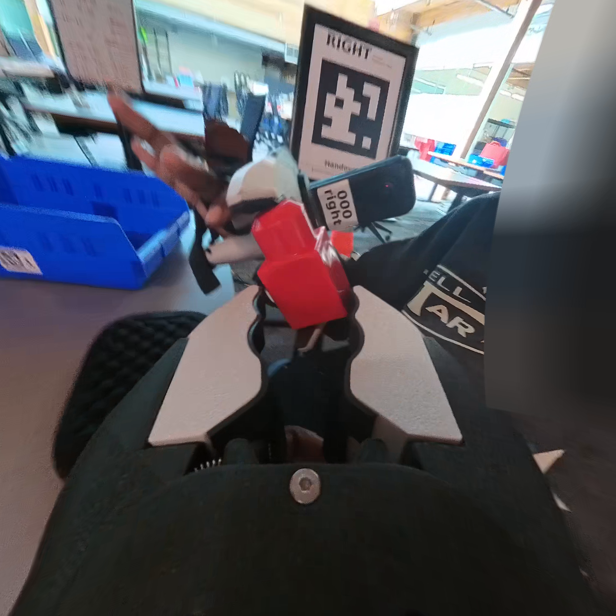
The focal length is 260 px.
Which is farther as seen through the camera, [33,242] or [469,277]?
[33,242]

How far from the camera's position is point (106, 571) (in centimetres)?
4.0

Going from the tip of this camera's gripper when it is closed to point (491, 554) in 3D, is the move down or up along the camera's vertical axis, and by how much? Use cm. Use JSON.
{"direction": "down", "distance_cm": 4.9}

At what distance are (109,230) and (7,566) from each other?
11.17 inches

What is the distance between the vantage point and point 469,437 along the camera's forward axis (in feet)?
0.201

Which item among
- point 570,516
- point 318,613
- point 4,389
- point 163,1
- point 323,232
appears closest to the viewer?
point 318,613

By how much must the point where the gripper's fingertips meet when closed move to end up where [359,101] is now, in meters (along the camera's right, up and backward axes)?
(0.108, 0.420, -0.394)

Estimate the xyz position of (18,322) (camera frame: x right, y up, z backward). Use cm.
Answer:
(-32.2, -1.6, -28.7)

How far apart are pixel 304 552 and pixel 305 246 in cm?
9.5

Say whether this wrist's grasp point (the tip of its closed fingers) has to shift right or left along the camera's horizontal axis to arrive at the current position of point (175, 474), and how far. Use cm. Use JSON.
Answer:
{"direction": "left", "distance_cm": 2.8}

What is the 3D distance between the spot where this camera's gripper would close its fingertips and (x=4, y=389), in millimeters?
291

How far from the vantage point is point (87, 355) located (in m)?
0.247

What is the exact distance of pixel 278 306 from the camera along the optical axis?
12.6 cm

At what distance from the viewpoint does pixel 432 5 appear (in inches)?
182.45

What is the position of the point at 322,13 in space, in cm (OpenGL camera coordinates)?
(2.6, 54.5, -47.9)

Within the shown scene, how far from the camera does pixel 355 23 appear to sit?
19.57 inches

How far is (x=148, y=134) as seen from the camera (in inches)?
6.15

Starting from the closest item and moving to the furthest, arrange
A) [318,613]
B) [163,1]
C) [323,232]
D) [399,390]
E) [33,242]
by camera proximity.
[318,613] → [399,390] → [323,232] → [33,242] → [163,1]

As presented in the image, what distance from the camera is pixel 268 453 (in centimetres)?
22.5

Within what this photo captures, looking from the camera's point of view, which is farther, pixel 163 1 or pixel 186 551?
pixel 163 1

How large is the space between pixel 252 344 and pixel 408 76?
0.714 metres

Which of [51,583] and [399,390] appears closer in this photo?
[51,583]

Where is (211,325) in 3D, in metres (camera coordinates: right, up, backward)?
(-0.037, -0.007, -0.098)

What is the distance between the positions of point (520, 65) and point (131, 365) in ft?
20.908

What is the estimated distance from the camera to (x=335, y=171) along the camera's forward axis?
0.565 m

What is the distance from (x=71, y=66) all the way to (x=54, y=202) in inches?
37.97

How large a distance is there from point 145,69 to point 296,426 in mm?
6518
